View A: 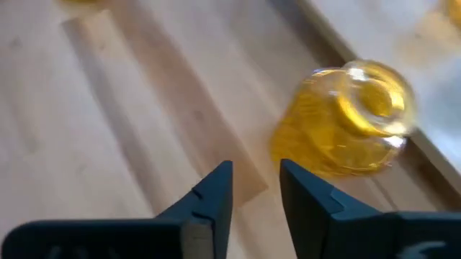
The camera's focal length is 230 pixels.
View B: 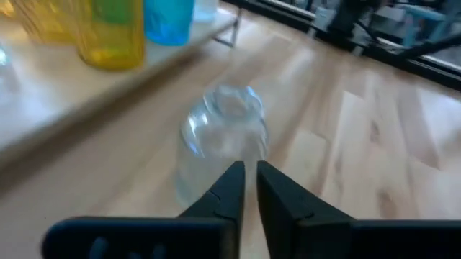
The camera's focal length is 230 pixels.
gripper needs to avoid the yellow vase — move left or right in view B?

right

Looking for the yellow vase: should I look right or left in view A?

right

